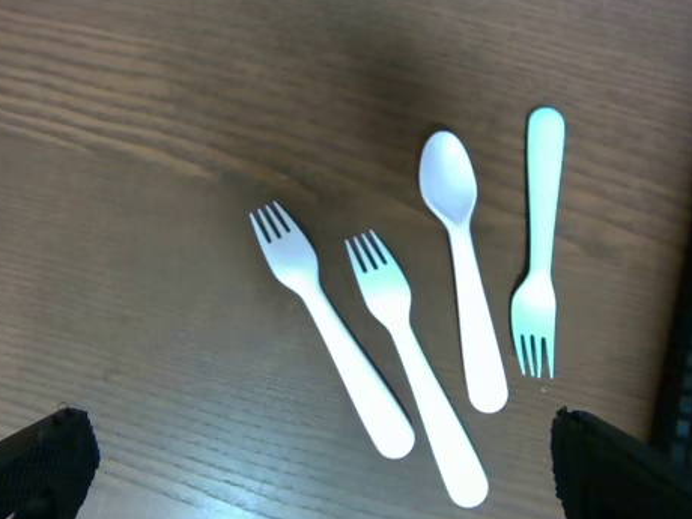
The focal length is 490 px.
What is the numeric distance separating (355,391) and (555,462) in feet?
0.595

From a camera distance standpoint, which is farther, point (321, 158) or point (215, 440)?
point (321, 158)

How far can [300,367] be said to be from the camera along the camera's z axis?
0.273 meters

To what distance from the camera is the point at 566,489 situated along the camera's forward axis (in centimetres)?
9.3

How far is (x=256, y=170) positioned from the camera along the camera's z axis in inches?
11.37

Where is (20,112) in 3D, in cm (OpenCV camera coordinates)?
(-19.7, -8.9, 28.3)

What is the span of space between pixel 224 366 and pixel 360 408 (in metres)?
0.079

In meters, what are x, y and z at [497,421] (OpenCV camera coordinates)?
(0.084, 0.091, 0.278)

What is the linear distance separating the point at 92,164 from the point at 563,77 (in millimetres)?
294

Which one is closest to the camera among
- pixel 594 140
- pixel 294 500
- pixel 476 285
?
pixel 294 500

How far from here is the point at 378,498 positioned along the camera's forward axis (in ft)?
0.872

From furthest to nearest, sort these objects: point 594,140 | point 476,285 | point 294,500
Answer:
1. point 594,140
2. point 476,285
3. point 294,500

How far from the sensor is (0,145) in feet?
0.914

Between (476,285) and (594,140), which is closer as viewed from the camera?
(476,285)

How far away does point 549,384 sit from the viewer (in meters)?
0.283

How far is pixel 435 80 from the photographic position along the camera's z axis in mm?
307

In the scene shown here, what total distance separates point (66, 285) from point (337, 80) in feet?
0.660

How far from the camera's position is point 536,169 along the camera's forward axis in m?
0.299

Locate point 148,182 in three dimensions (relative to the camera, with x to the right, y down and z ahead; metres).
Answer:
(-0.117, -0.045, 0.282)

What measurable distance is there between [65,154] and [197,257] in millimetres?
103

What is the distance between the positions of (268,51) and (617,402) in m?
0.292

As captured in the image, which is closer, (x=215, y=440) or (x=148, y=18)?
(x=215, y=440)

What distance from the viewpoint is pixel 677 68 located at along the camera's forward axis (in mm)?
322
